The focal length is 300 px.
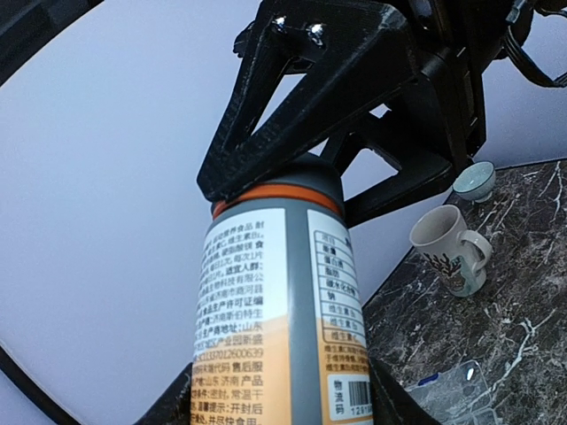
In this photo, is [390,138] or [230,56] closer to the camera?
[390,138]

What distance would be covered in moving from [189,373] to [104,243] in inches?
21.40

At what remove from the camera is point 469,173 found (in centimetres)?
61.6

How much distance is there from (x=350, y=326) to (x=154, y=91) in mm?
622

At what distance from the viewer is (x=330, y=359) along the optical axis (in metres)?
0.069

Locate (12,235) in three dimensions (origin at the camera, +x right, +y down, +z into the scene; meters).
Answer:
(-0.552, 0.044, 0.468)

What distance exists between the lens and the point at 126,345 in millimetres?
529

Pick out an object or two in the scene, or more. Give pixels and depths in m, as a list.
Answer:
- bottle (275, 319): 0.073 m

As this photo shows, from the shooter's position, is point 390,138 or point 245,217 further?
point 390,138

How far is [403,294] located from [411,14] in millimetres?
577

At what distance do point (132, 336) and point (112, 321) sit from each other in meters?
0.049

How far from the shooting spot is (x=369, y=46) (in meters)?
0.061

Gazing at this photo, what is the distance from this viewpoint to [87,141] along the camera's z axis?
1.709 ft

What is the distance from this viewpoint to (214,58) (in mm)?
594

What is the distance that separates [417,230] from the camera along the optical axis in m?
0.461

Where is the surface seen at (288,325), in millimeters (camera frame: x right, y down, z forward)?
(3, 27, 71)

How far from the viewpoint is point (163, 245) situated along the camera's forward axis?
0.560 m

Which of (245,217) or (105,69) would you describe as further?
(105,69)
